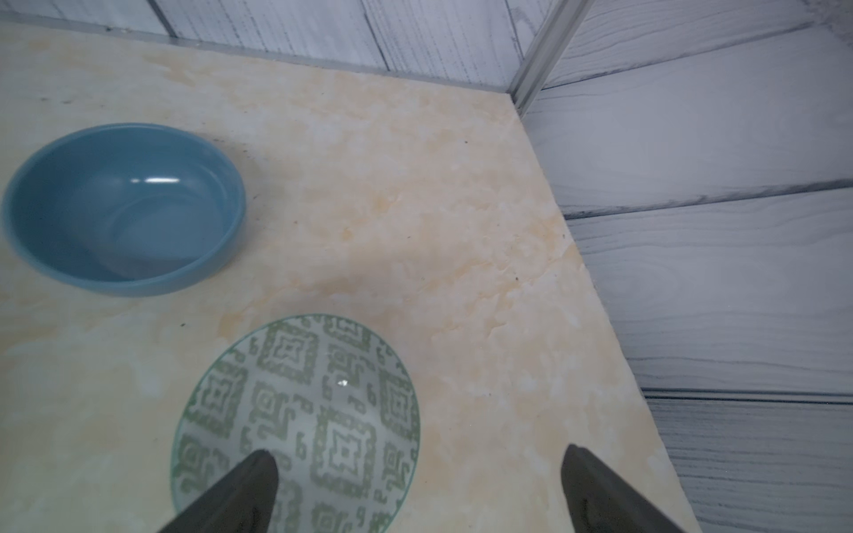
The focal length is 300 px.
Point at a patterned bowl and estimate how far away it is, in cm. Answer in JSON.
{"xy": [306, 393], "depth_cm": 19.5}
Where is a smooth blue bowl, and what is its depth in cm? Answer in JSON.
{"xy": [125, 200], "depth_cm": 21.4}
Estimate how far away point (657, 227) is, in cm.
31.6
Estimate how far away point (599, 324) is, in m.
0.31
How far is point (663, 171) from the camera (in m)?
0.31
